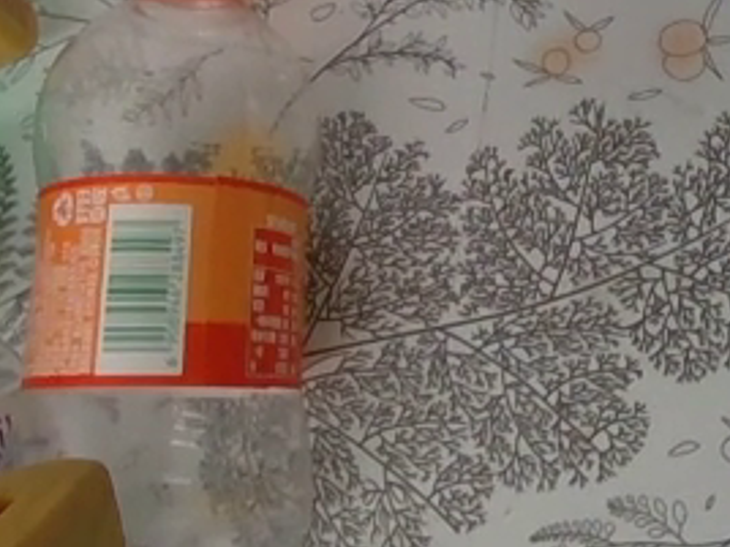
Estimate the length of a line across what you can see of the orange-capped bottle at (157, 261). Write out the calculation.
True size ≈ 5.2 cm
Endpoints: (39, 260), (303, 264)
Apparent size = √((303 - 39)² + (264 - 260)²) = 264 px
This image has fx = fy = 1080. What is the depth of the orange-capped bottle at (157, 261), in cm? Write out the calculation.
Depth = focal length × true size / apparent size = 1080 × 5.2 / 264 = 21.3 cm
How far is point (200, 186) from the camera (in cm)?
21.2
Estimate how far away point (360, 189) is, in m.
0.263
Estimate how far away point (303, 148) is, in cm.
24.7
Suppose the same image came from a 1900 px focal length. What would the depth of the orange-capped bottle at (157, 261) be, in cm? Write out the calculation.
Depth = focal length × true size / apparent size = 1900 × 5.2 / 264 = 37.4 cm
